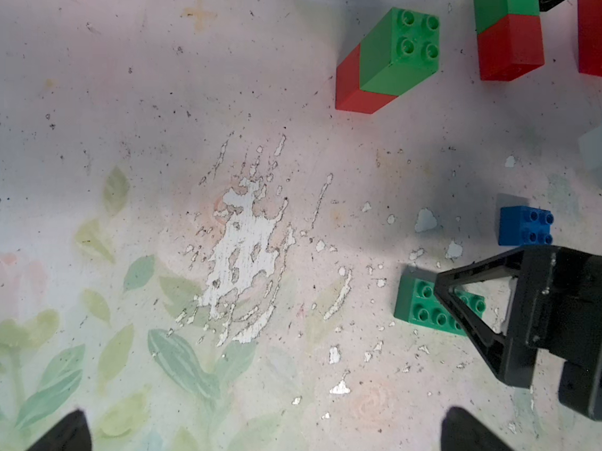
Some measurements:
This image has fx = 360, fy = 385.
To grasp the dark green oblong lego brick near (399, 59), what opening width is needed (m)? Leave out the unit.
0.048
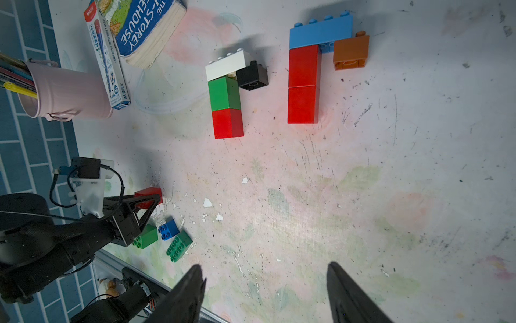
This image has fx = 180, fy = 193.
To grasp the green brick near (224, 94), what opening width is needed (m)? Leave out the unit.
0.044
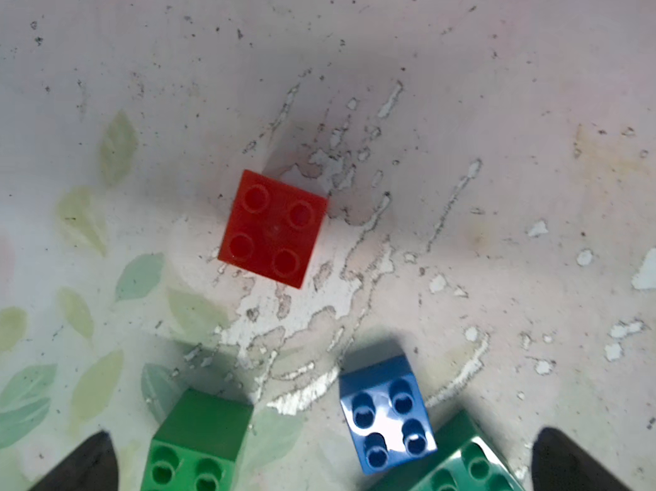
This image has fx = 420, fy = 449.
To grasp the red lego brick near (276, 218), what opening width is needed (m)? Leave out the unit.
0.031
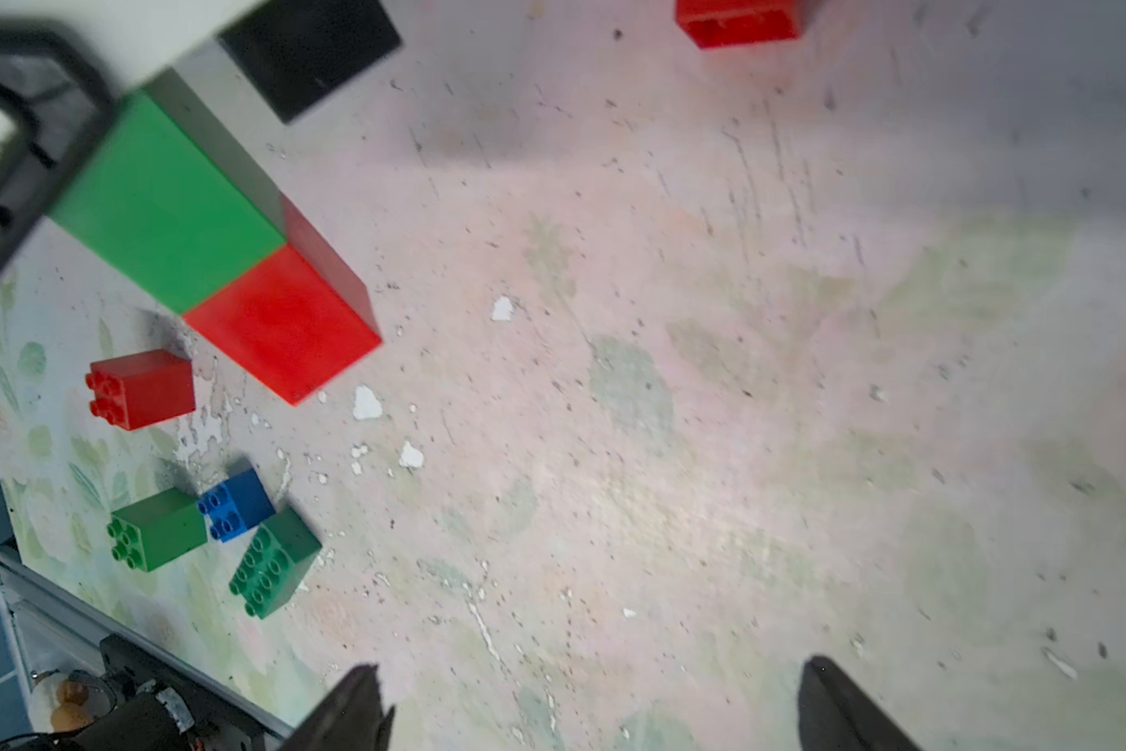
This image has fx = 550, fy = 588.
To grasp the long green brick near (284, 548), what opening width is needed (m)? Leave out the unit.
0.036
